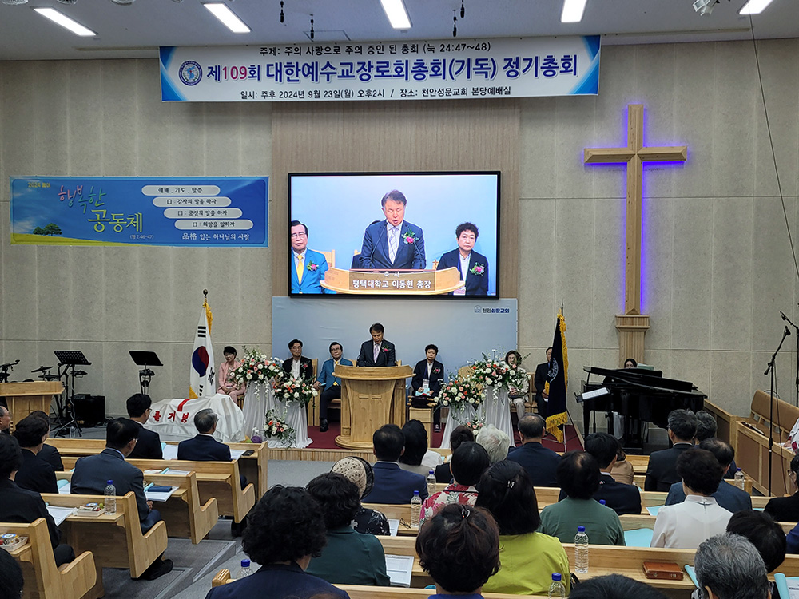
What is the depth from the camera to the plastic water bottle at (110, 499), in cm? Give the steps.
Edges: (110, 479), (110, 514)
True span parallel to the image plane ≈ 19.8 cm
Apparent span = 514 − 479 = 35 px
Focal length ≈ 700 px
Depth = focal length × true span ÷ apparent span = 700 × 19.8 ÷ 35 = 396.0 cm
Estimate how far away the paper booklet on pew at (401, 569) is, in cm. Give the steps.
Edges: (399, 555), (399, 587)
True span parallel to the image plane ≈ 13.8 cm
Apparent span = 587 − 555 = 32 px
Depth = focal length × true span ÷ apparent span = 700 × 13.8 ÷ 32 = 301.9 cm
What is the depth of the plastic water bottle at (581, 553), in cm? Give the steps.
Edges: (581, 525), (581, 574)
True span parallel to the image plane ≈ 21.0 cm
Apparent span = 574 − 525 = 49 px
Depth = focal length × true span ÷ apparent span = 700 × 21.0 ÷ 49 = 300.0 cm
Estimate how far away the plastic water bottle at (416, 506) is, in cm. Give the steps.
Edges: (416, 490), (416, 527)
True span parallel to the image plane ≈ 20.4 cm
Apparent span = 527 − 490 = 37 px
Depth = focal length × true span ÷ apparent span = 700 × 20.4 ÷ 37 = 385.9 cm
